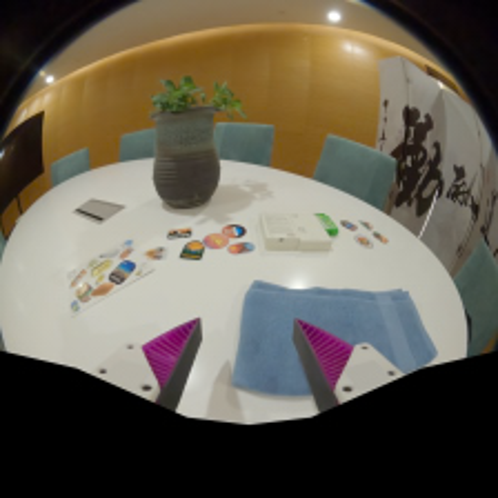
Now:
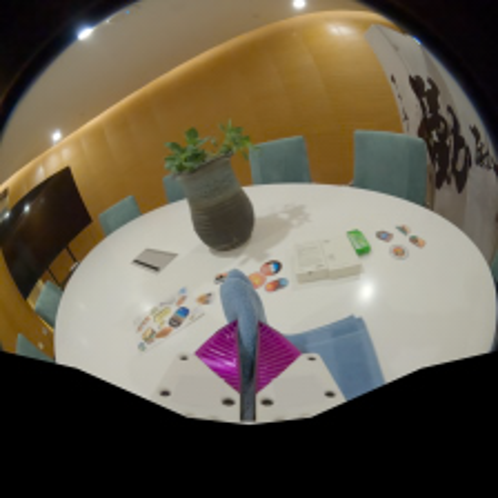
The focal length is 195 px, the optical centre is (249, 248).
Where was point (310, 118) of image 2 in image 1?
[281, 115]
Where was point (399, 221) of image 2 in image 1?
[362, 217]
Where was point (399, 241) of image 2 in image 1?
[363, 233]
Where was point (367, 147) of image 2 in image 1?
[336, 152]
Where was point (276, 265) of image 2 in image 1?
[240, 229]
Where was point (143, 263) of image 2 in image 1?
[85, 212]
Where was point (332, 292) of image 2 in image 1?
[302, 263]
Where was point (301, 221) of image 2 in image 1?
[264, 196]
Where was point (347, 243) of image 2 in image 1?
[316, 222]
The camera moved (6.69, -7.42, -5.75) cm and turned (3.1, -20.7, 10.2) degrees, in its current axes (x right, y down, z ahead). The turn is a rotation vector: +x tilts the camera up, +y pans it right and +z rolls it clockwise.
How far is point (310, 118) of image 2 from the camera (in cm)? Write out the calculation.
In image 1: (281, 115)
Lens distortion: too large to triangulate
Depth by eye ≈ 198.6 cm
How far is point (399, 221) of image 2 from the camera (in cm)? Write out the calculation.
In image 1: (362, 217)
Lens distortion: too large to triangulate
Depth by eye ≈ 47.3 cm
